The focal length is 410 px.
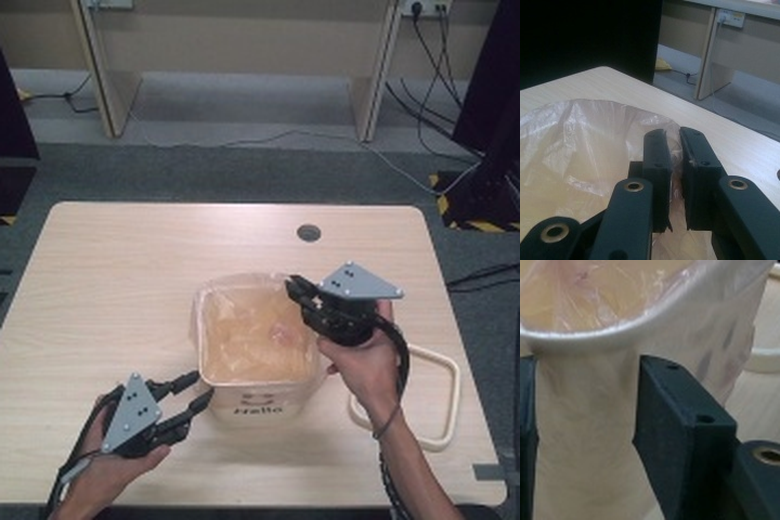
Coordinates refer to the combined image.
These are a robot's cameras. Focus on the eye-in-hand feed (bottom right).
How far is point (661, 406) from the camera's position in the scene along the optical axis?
3.51 inches

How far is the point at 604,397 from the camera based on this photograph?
0.114 m

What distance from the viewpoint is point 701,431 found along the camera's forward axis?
0.077 metres

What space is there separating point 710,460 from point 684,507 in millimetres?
11

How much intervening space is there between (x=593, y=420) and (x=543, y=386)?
0.061 ft

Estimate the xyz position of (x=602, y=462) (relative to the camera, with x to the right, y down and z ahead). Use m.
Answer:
(-0.016, 0.023, 0.136)

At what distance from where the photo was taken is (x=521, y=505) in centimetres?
7.4

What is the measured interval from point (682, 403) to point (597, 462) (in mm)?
60

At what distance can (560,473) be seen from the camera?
13.9 centimetres

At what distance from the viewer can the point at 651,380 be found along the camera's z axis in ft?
0.313

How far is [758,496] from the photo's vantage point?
6.5cm

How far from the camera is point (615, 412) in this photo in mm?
121

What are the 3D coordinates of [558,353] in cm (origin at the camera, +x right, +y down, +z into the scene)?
(-2.2, -0.9, 10.0)

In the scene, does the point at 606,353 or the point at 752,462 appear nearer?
the point at 752,462

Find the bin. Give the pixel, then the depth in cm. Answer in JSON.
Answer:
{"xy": [570, 418], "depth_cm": 11.8}

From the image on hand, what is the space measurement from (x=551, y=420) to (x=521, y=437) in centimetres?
5.0
